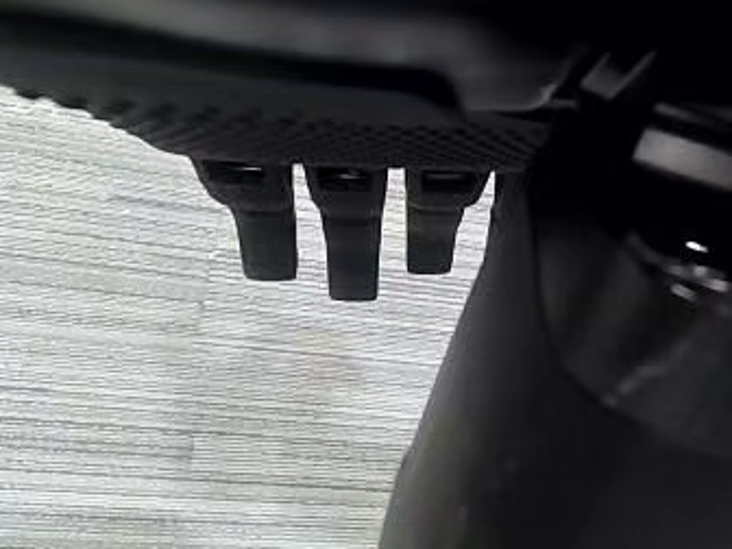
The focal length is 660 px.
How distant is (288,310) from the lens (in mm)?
714

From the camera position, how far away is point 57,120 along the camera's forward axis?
0.78 m

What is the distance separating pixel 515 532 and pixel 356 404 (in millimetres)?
619

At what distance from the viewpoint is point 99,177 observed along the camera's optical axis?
754mm

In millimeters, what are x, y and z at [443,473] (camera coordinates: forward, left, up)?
(77, -9, -24)

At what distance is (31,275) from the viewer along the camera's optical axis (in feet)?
2.29

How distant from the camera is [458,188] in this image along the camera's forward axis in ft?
0.41

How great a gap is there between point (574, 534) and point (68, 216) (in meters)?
0.75

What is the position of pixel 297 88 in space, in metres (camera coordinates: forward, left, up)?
(0.064, 0.006, 0.018)

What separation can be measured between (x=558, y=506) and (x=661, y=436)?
1.4 cm

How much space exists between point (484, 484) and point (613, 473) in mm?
15

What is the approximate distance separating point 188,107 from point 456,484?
51mm

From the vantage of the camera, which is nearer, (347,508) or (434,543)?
(434,543)

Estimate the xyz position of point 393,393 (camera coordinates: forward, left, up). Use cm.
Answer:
(68.9, -2.9, -12.5)

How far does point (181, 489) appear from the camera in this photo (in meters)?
0.62

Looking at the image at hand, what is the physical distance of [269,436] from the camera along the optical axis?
2.151ft

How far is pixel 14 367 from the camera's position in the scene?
0.66m

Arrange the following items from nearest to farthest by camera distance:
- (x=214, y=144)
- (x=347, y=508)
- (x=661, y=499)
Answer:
1. (x=661, y=499)
2. (x=214, y=144)
3. (x=347, y=508)

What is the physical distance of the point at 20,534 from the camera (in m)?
0.59

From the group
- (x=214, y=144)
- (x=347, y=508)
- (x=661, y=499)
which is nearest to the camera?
(x=661, y=499)

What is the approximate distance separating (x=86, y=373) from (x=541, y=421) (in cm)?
66.6

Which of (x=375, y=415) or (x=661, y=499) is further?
(x=375, y=415)
